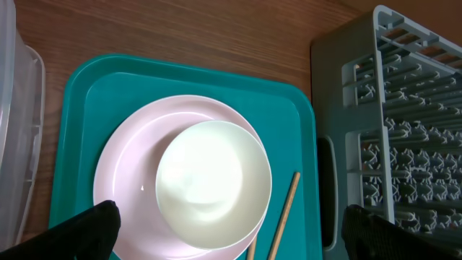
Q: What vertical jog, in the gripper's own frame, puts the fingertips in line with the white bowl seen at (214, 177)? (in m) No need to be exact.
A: 0.09 m down
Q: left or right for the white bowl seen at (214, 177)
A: left
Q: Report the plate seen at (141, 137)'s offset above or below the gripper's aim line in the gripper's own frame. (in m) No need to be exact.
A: 0.04 m down
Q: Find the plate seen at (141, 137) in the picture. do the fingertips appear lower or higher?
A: lower
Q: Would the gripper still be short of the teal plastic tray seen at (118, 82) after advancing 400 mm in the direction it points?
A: no
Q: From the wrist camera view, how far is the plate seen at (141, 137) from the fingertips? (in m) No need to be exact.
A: 0.17 m
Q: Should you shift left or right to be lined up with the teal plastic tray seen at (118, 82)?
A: left
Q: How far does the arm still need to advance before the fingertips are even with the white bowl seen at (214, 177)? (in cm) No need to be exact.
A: 15 cm
